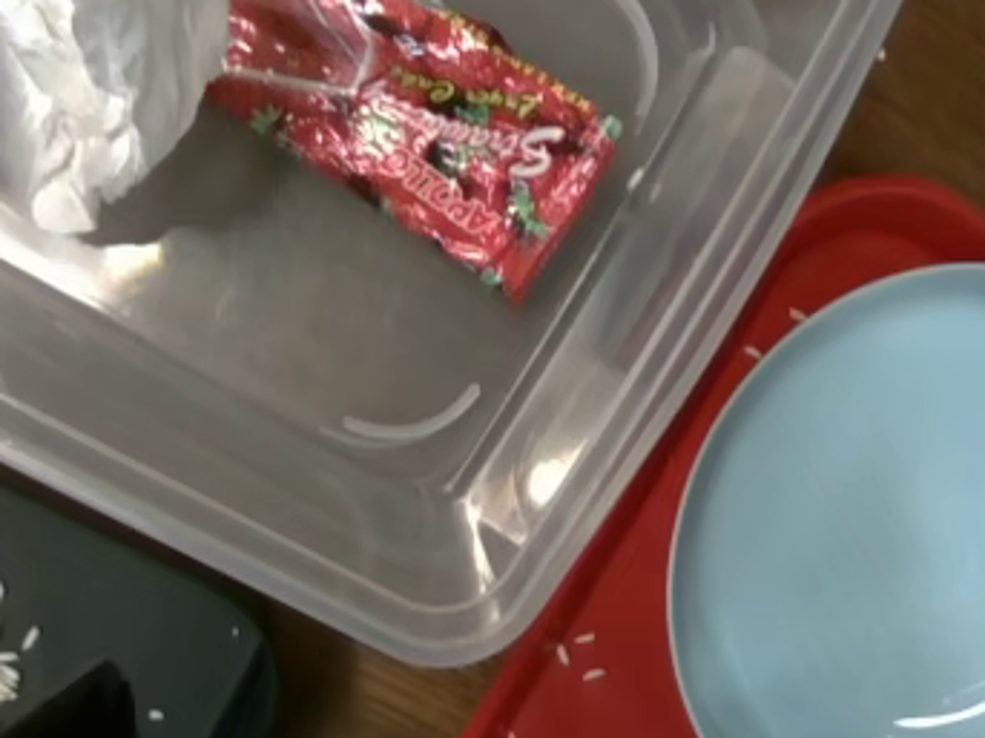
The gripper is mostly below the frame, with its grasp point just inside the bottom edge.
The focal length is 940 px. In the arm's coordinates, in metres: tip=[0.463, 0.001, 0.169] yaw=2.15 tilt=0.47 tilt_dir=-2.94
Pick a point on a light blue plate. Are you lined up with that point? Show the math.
Light blue plate: pixel (954, 524)
Going straight down, the gripper lands at: (515, 557)
Offset right in the image ≈ 0.149 m
Offset up in the image ≈ -0.014 m (as if seen from straight overhead; perspective puts the point's pixel above the landing spot)
Image right, in the arm's axes = (cos(yaw), sin(yaw)) = (cos(2.15), sin(2.15)) = (-0.547, 0.837)
Image up, in the arm's axes = (-sin(yaw), cos(yaw)) = (-0.837, -0.547)
Move = offset right * image right + offset up * image up = 0.149 * (-0.547, 0.837) + (-0.014) * (-0.837, -0.547) = (-0.070, 0.132) m
Goal = tip + move = (0.463, 0.001) + (-0.070, 0.132) = (0.393, 0.133) m
Distance to move = sqrt((-0.070)^2 + 0.132^2) = 0.149 m
Lined up (within 0.02 m)? 0.149 >= 0.02, so no
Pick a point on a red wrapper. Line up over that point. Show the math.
Red wrapper: pixel (380, 81)
Going straight down, the gripper lands at: (515, 557)
Offset right in the image ≈ -0.028 m
Offset up in the image ≈ 0.105 m
Image right, in the arm's axes = (cos(yaw), sin(yaw)) = (cos(2.15), sin(2.15)) = (-0.547, 0.837)
Image up, in the arm's axes = (-sin(yaw), cos(yaw)) = (-0.837, -0.547)
Move = offset right * image right + offset up * image up = -0.028 * (-0.547, 0.837) + 0.105 * (-0.837, -0.547) = (-0.073, -0.081) m
Goal = tip + move = (0.463, 0.001) + (-0.073, -0.081) = (0.390, -0.080) m
Distance to move = sqrt((-0.073)^2 + (-0.081)^2) = 0.109 m
Lined up before moving (within 0.02 m)? 0.109 >= 0.02, so no
